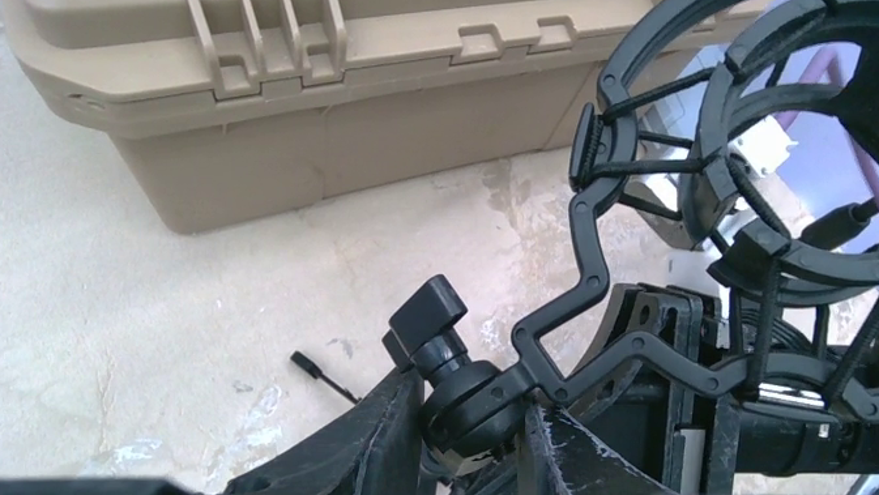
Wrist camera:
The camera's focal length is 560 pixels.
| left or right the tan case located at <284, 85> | left |
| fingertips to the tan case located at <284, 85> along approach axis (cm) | 16 |
